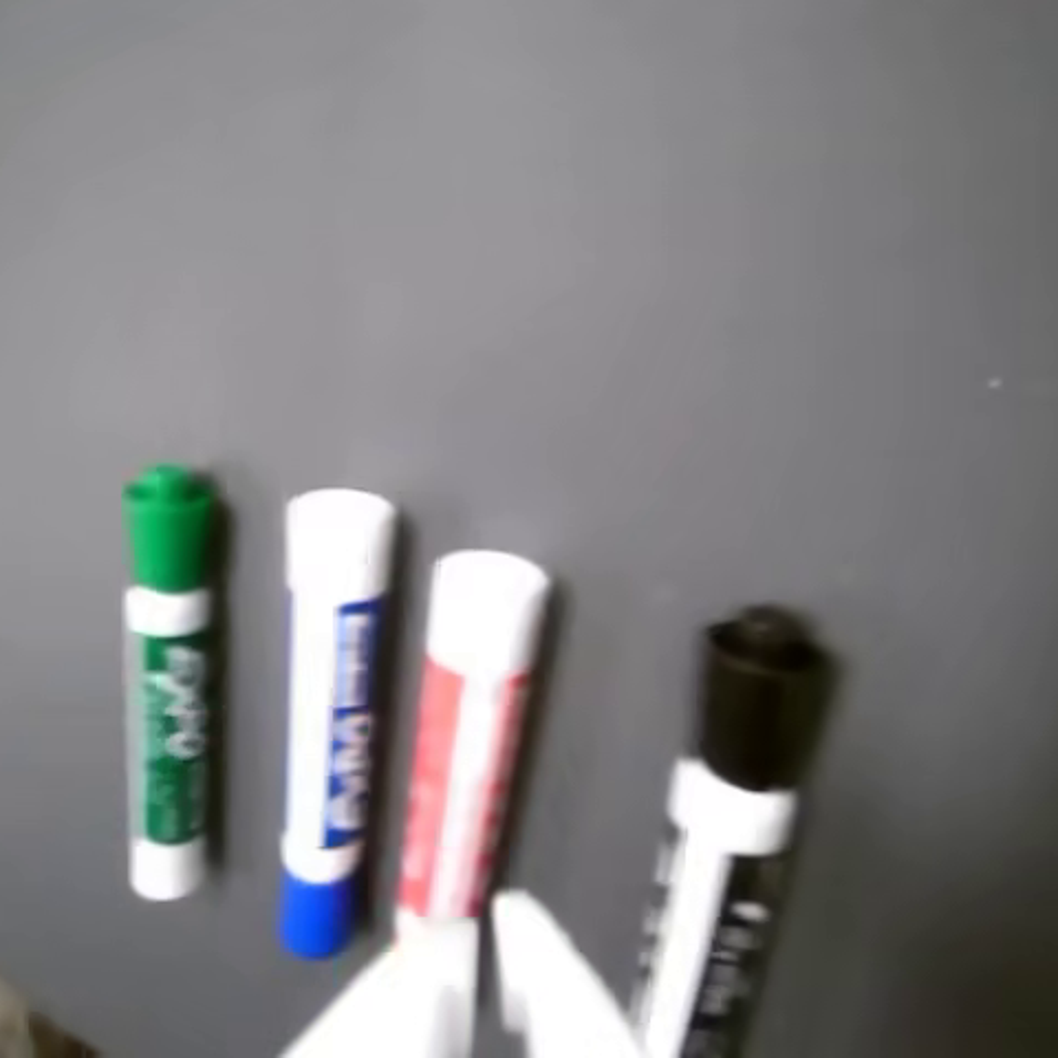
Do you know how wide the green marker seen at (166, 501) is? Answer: Maybe 20mm.
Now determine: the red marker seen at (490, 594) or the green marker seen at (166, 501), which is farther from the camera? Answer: The green marker is farther.
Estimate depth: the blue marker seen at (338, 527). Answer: 148mm or so.
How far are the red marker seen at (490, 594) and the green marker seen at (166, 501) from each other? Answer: About 83mm, straight-line.
